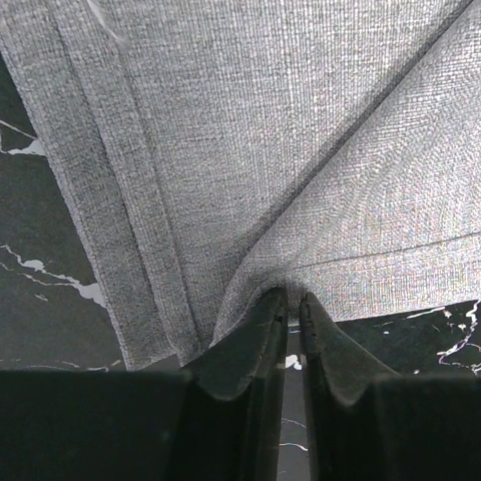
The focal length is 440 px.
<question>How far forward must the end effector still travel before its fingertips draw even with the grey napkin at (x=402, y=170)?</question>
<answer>1.6 centimetres</answer>
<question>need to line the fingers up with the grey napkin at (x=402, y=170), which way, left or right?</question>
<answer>right</answer>
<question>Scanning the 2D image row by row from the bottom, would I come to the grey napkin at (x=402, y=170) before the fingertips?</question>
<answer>no</answer>
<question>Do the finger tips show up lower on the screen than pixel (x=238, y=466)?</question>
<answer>no</answer>
